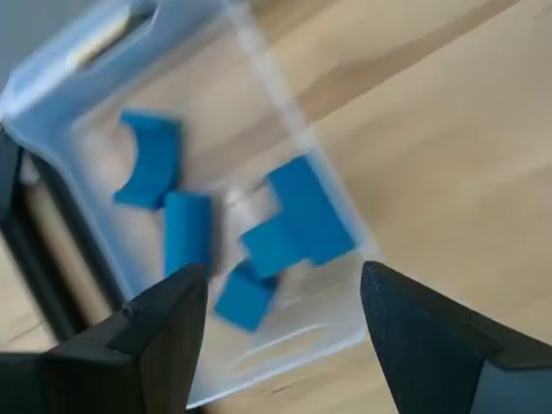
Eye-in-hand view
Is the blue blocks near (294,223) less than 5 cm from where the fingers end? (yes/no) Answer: No.
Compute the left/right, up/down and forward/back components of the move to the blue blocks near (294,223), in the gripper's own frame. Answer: Right by 1.2 cm; down by 2.5 cm; forward by 10.9 cm.
